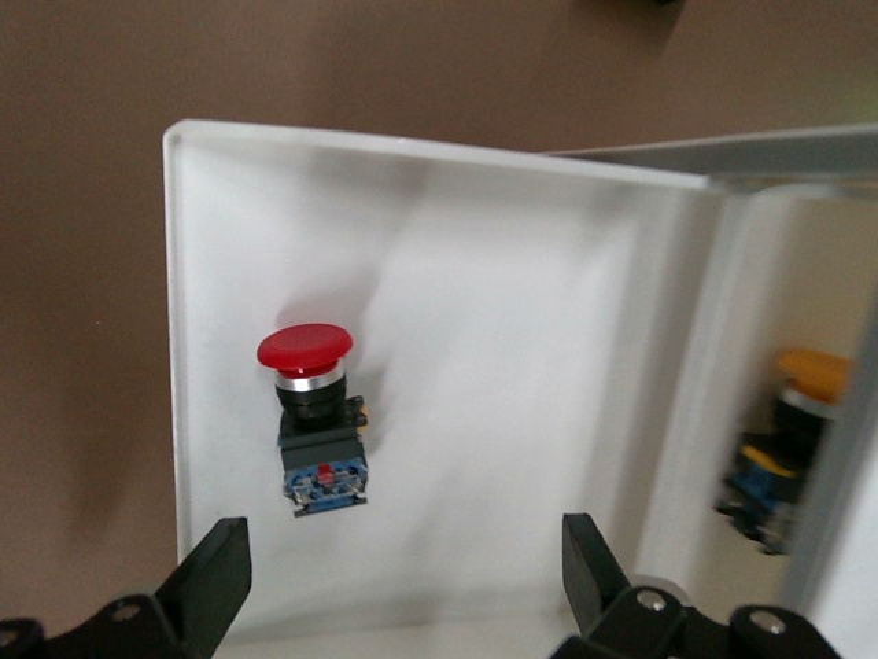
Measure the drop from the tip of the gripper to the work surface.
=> 24.4 centimetres
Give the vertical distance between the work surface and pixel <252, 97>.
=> 0.0 centimetres
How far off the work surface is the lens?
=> 37.7 centimetres
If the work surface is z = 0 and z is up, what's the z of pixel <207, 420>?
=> 15.6 centimetres
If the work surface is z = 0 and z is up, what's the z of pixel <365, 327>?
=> 15.8 centimetres
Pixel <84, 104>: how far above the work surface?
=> 0.0 centimetres
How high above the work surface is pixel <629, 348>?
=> 16.1 centimetres
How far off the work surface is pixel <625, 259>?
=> 16.0 centimetres
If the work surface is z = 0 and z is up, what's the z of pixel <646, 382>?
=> 16.7 centimetres
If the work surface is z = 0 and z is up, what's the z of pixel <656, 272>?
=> 16.6 centimetres
